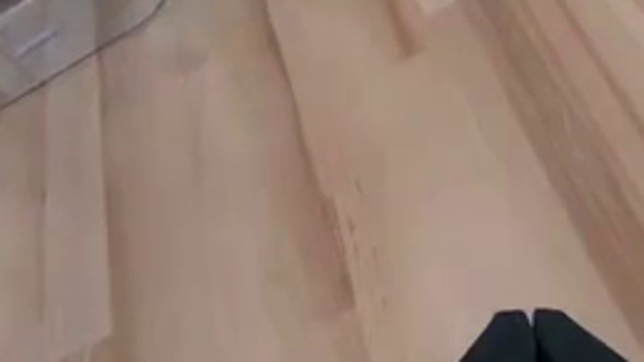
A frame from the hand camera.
Of the two, the point at <403, 293> and the point at <405, 111>, the one nearest the camera is the point at <403, 293>.
From the lens, the point at <323, 93> is about 19.6 inches away.
The distance from the camera to the point at <225, 173> is 19.7 inches.
Measured point to point, the point at <403, 293> and the point at <405, 111> are 4.5 inches apart.
